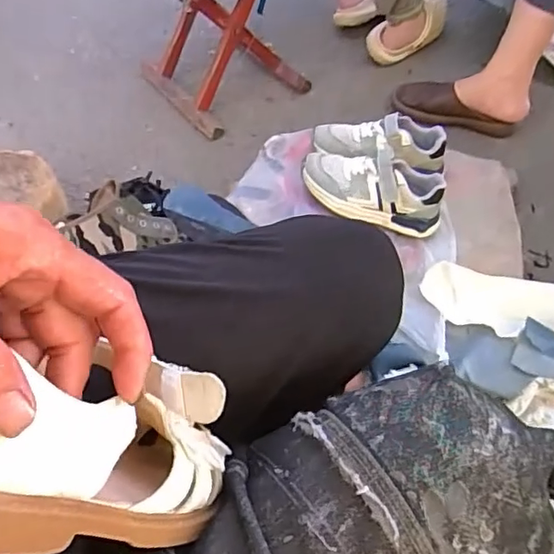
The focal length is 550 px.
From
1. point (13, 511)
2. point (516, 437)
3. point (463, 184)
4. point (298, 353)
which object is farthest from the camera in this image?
point (463, 184)

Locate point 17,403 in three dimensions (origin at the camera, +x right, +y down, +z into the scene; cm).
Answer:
(-8.9, 4.4, 19.1)

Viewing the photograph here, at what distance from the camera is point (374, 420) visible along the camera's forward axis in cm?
28.5

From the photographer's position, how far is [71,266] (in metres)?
0.203

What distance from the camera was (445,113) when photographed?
1.200m

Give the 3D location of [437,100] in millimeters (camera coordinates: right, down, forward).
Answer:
(349, -383, 1201)

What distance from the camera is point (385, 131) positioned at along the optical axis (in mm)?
875

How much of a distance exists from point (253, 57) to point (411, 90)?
0.371 metres

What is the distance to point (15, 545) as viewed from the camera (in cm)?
19.7

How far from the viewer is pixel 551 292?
892mm

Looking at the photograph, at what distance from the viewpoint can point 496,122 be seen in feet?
3.903

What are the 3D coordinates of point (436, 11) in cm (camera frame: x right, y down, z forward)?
(41.2, -68.8, 143.3)

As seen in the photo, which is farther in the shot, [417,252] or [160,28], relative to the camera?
[160,28]

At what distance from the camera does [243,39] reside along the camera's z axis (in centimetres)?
122.5

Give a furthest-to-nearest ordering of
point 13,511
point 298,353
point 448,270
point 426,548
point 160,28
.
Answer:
point 160,28 → point 448,270 → point 298,353 → point 426,548 → point 13,511

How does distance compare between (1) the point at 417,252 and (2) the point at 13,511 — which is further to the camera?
(1) the point at 417,252

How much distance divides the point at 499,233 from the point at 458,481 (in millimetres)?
749

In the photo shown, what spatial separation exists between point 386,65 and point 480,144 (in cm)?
34.6

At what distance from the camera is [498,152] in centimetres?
118.3

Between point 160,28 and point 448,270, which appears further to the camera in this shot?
point 160,28

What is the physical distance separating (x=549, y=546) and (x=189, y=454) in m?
0.198

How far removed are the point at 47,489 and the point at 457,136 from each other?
1.161m

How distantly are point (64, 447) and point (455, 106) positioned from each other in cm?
117.8
